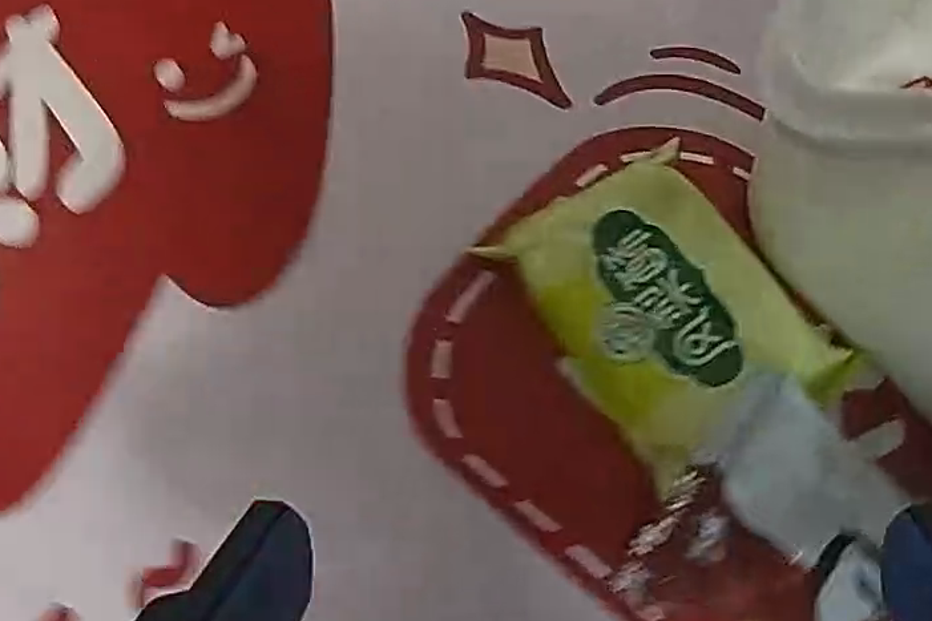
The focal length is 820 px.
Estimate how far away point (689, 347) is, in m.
0.147
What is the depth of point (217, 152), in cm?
17.3
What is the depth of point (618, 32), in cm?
18.5
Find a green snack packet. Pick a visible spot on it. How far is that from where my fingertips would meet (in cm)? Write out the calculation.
Where the fingertips would meet: at (584, 509), depth ~ 13.1 cm
Green snack packet: at (661, 310), depth ~ 14.8 cm
Forward = object depth - fingertip depth = 14.8 - 13.1 = 1.7 cm
Right of the fingertips ~ 1.4 cm
Down from the fingertips ~ -3.2 cm
Straight-line distance = sqrt(forward**2 + right**2 + down**2) = sqrt(1.7**2 + 1.4**2 + (-3.2)**2) = 3.9 cm
